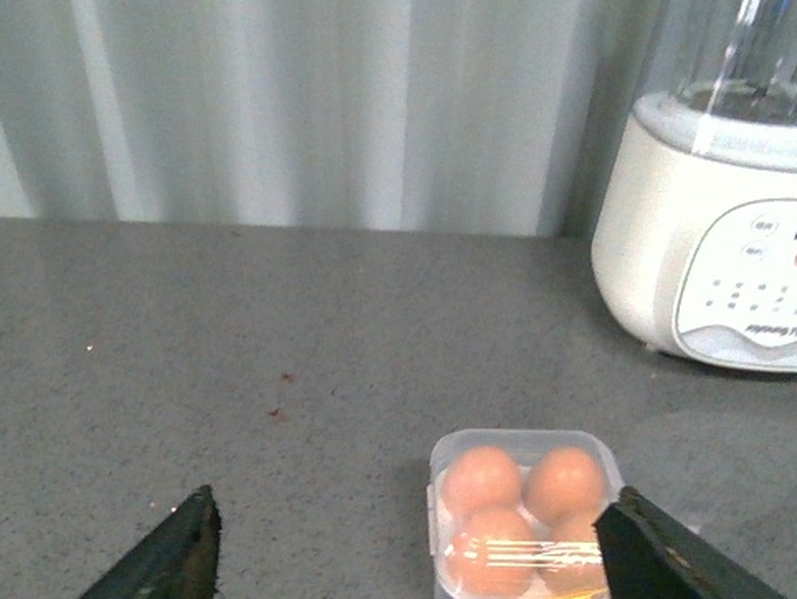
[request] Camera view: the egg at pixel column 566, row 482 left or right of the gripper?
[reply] Right, no doubt.
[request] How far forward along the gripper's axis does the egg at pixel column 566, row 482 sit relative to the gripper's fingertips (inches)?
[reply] Estimated 7.6 in.
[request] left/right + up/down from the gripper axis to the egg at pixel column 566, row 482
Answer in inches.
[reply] It's 4.1 in right and 6.0 in down.
